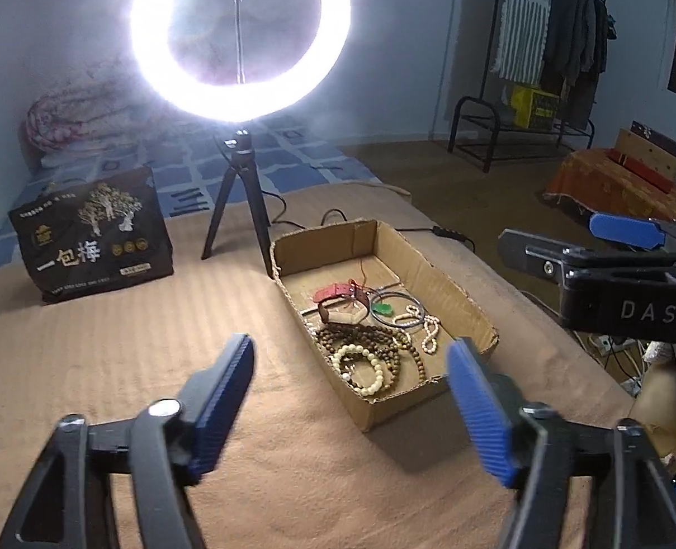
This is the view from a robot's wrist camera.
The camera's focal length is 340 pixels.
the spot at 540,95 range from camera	171.1cm.
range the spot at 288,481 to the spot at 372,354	16.1cm.
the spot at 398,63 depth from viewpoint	171.8cm.
